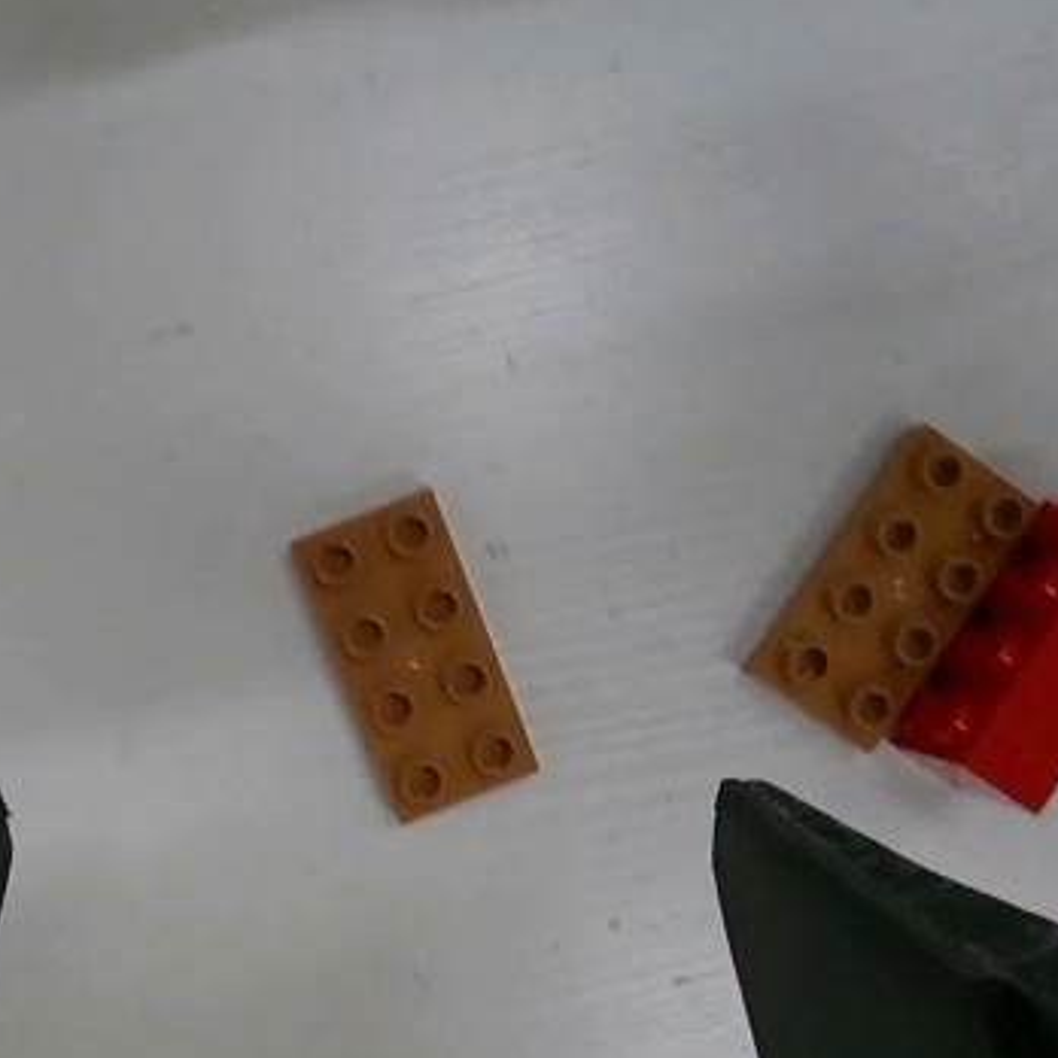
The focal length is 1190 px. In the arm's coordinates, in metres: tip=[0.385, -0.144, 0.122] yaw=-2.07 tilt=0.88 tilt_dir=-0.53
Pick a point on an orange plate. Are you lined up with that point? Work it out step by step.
Orange plate: at (418, 655)
Spot straight below the gripper: (357, 742)
Gap right in the picture ≈ 0.013 m
Gap up in the picture ≈ 0.018 m
Picture right, in the arm's axes = (cos(yaw), sin(yaw)) = (cos(-2.07), sin(-2.07)) = (-0.479, -0.878)
Picture up, in the arm's axes = (-sin(yaw), cos(yaw)) = (0.878, -0.479)
Move = gap right × picture right + gap up × picture up = 0.013 × (-0.479, -0.878) + 0.018 × (0.878, -0.479) = (0.010, -0.020) m
Target = tip + move = (0.385, -0.144) + (0.010, -0.020) = (0.395, -0.164) m
Length of the move = √(0.010² + (-0.020)²) = 0.022 m
Lined up (within 0.02 m)? 0.022 ≥ 0.02, so no
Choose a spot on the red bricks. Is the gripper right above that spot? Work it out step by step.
Red bricks: at (1044, 646)
Spot straight below the gripper: (357, 742)
Gap right in the picture ≈ 0.133 m
Gap up in the picture ≈ 0.019 m
Picture right, in the arm's axes = (cos(yaw), sin(yaw)) = (cos(-2.07), sin(-2.07)) = (-0.479, -0.878)
Picture up, in the arm's axes = (-sin(yaw), cos(yaw)) = (0.878, -0.479)
Move = gap right × picture right + gap up × picture up = 0.133 × (-0.479, -0.878) + 0.019 × (0.878, -0.479) = (-0.047, -0.126) m
Target = tip + move = (0.385, -0.144) + (-0.047, -0.126) = (0.338, -0.270) m
Length of the move = √((-0.047)² + (-0.126)²) = 0.134 m
Lined up (within 0.02 m)? 0.134 ≥ 0.02, so no
